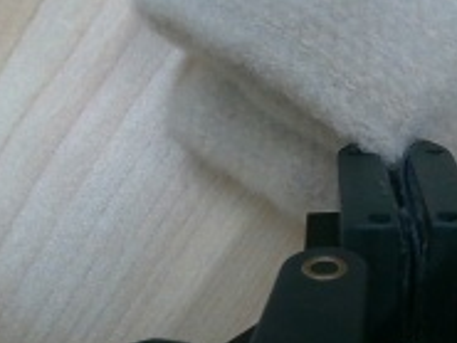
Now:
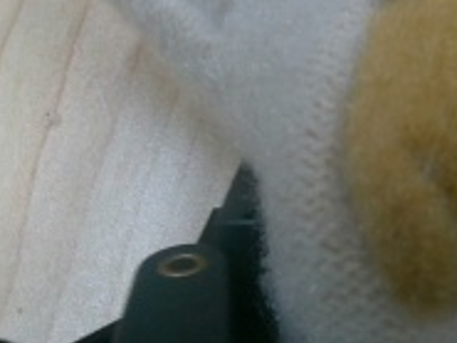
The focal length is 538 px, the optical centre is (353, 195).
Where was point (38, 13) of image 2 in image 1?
out of view
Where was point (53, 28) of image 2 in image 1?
out of view
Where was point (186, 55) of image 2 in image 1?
out of view
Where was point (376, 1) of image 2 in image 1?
out of view
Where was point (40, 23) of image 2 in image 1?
out of view
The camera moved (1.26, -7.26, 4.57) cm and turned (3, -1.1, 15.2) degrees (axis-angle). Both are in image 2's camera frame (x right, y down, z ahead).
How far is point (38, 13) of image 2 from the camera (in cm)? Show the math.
Match in image 1: out of view, so can't triangulate
Estimated depth ≈ 12.5 cm
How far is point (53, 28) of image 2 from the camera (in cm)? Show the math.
Match in image 1: out of view, so can't triangulate
Estimated depth ≈ 12.4 cm
